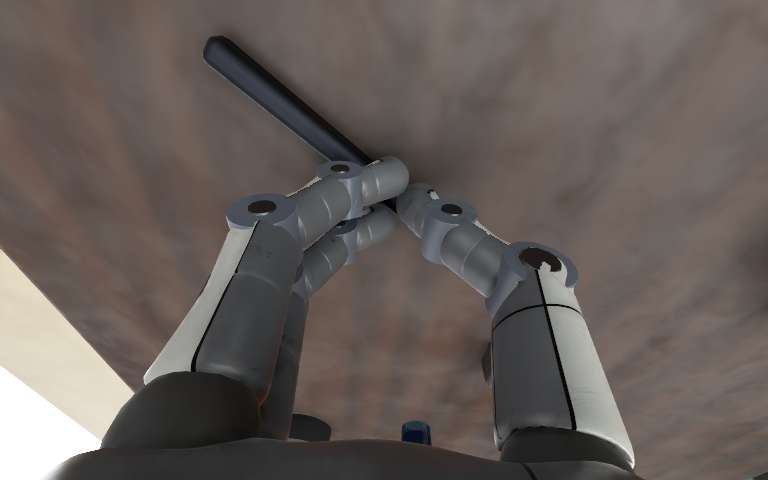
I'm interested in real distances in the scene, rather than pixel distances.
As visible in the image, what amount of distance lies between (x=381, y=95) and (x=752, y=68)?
134 mm

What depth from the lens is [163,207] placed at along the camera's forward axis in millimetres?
157

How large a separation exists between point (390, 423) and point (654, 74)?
32.7 cm

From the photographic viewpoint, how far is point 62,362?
6.263 ft

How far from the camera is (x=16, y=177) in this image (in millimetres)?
152

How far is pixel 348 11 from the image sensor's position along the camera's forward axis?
4.04 inches

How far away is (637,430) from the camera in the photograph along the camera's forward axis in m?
0.275

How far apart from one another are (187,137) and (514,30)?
14.1cm

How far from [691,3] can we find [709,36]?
14 millimetres

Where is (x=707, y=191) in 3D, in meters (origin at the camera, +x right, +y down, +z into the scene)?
(0.147, -0.022, 0.133)

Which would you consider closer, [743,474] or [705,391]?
[705,391]

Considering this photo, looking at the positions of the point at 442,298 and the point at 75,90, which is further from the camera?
the point at 442,298

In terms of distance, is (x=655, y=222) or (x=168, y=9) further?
(x=655, y=222)

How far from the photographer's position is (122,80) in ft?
0.396

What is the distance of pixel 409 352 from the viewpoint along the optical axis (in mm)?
223

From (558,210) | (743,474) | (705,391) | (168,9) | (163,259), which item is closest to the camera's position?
(168,9)

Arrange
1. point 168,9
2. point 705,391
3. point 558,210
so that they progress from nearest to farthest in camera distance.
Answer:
point 168,9 → point 558,210 → point 705,391

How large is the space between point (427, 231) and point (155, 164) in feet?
0.447

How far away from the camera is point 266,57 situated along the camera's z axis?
11.3 cm

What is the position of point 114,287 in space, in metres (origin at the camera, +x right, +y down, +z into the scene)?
(-0.183, 0.032, 0.199)

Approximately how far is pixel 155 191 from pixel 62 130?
43 mm

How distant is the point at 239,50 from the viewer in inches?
4.20

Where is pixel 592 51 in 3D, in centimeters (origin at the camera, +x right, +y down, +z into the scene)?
(7.5, -6.8, 10.5)
